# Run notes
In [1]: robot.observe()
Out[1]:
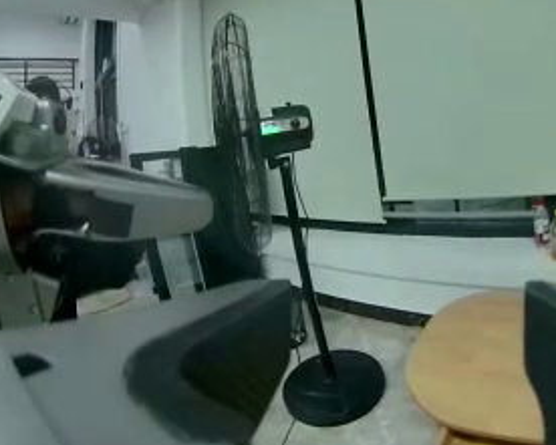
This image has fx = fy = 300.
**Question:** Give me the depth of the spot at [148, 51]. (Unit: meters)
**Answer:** 3.2

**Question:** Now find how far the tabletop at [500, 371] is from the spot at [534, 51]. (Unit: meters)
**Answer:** 1.1

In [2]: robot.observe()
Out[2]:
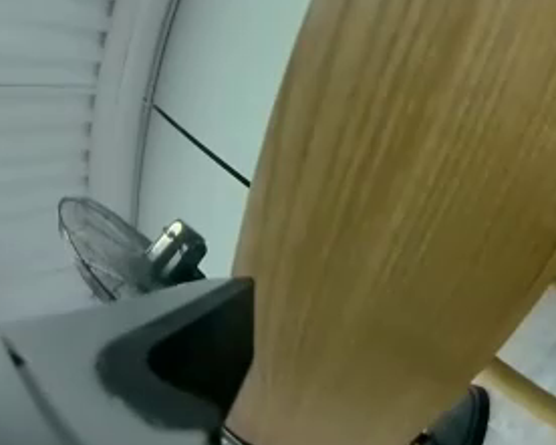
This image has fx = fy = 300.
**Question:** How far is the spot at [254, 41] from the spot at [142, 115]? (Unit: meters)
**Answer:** 1.3

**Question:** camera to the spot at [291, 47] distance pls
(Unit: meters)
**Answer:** 1.4

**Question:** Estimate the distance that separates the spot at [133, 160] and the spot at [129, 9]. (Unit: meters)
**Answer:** 1.2

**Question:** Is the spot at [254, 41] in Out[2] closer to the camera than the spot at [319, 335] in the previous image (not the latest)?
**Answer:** no

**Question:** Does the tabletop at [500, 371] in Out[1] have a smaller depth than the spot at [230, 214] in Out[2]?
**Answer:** yes

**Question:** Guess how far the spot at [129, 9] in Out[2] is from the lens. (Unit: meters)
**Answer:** 1.9

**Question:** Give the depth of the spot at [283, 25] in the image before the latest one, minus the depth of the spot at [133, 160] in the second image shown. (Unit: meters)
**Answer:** -0.9

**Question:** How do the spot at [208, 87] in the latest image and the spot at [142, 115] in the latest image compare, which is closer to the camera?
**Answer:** spot at [208, 87] in the latest image

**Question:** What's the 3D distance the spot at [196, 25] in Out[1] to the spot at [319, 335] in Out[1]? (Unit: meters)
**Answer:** 2.7

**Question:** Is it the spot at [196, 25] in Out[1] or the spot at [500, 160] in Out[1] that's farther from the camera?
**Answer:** spot at [196, 25] in Out[1]

